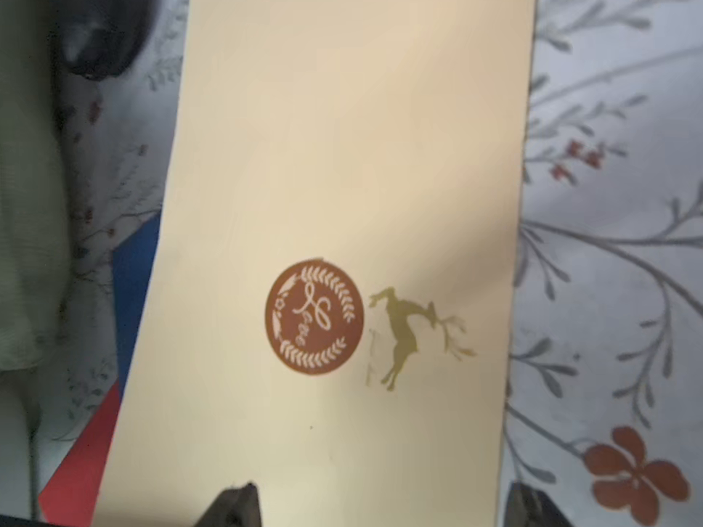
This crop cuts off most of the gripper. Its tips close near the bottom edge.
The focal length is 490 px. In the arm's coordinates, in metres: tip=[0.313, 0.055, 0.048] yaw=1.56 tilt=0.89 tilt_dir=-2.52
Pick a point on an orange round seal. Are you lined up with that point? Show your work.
Orange round seal: at (316, 301)
Spot straight below the gripper: (470, 484)
Offset right in the image ≈ -0.040 m
Offset up in the image ≈ 0.045 m
Image right, in the arm's axes = (cos(yaw), sin(yaw)) = (cos(1.56), sin(1.56)) = (0.011, 1.000)
Image up, in the arm's axes = (-sin(yaw), cos(yaw)) = (-1.000, 0.011)
Move = offset right × image right + offset up × image up = -0.040 × (0.011, 1.000) + 0.045 × (-1.000, 0.011) = (-0.045, -0.040) m
Goal = tip + move = (0.313, 0.055) + (-0.045, -0.040) = (0.268, 0.015) m
Distance to move = √((-0.045)² + (-0.040)²) = 0.060 m
Lined up (within 0.02 m)? 0.060 ≥ 0.02, so no
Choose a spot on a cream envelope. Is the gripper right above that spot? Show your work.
Cream envelope: at (321, 368)
Spot straight below the gripper: (470, 484)
Offset right in the image ≈ -0.039 m
Offset up in the image ≈ 0.027 m
Image right, in the arm's axes = (cos(yaw), sin(yaw)) = (cos(1.56), sin(1.56)) = (0.011, 1.000)
Image up, in the arm's axes = (-sin(yaw), cos(yaw)) = (-1.000, 0.011)
Move = offset right × image right + offset up × image up = -0.039 × (0.011, 1.000) + 0.027 × (-1.000, 0.011) = (-0.027, -0.039) m
Goal = tip + move = (0.313, 0.055) + (-0.027, -0.039) = (0.286, 0.016) m
Distance to move = √((-0.027)² + (-0.039)²) = 0.047 m
Lined up (within 0.02 m)? 0.047 ≥ 0.02, so no
